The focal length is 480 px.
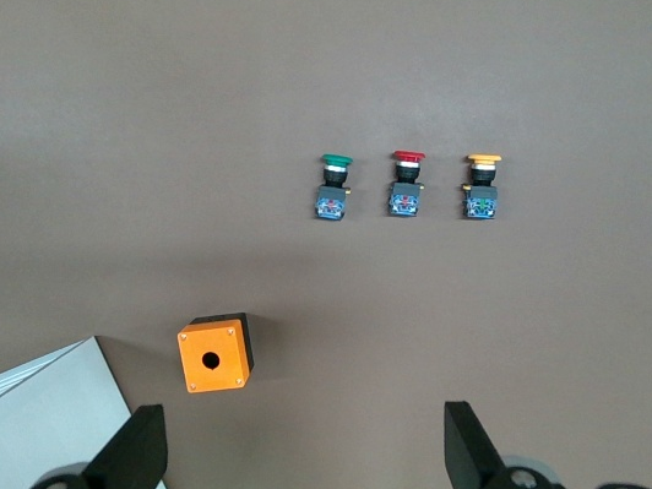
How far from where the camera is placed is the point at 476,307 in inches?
24.24

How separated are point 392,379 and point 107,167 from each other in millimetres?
467

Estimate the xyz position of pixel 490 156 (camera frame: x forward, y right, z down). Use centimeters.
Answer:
(56.6, 19.9, -10.7)

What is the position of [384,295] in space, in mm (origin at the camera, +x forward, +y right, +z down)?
(620, 76, 67)

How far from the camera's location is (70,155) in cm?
61.4

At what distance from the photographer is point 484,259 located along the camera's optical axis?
1.986ft

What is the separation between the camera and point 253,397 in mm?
652

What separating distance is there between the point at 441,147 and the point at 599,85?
8.05 inches

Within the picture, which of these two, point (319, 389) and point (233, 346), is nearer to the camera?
point (233, 346)

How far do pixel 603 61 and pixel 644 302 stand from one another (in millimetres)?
309

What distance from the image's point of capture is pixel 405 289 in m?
0.617

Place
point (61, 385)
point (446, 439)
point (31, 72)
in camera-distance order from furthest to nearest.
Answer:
point (31, 72), point (61, 385), point (446, 439)

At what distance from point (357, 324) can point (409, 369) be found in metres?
0.094

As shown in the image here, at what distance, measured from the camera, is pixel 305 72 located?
22.90 inches

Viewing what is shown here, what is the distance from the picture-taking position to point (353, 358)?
0.636 meters

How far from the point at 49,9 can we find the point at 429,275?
0.582 metres

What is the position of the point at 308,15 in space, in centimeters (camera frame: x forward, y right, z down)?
(57.1, -2.2, -27.8)

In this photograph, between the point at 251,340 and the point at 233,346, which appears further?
the point at 251,340

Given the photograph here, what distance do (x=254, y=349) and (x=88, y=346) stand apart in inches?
8.48

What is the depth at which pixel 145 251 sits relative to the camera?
628 mm

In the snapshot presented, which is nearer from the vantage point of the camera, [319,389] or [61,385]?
[61,385]

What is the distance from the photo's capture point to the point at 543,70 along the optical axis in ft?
1.854

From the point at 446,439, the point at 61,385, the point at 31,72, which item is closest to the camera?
the point at 446,439
